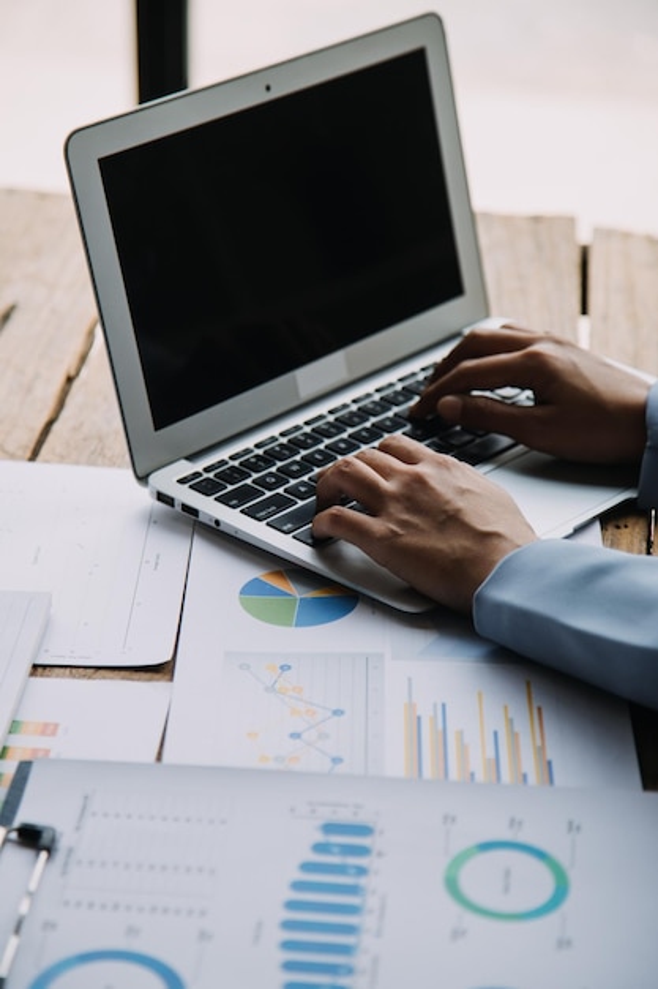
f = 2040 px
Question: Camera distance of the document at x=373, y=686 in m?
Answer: The depth is 1.004 m.

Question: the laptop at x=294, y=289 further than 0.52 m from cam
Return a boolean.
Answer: true

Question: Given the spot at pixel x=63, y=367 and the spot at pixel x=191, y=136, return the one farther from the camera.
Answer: The farther one is the spot at pixel x=63, y=367.

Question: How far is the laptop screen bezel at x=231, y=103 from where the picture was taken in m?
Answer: The laptop screen bezel at x=231, y=103 sits about 1.176 m away.

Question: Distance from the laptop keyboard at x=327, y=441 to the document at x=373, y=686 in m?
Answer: They're about 0.223 m apart.

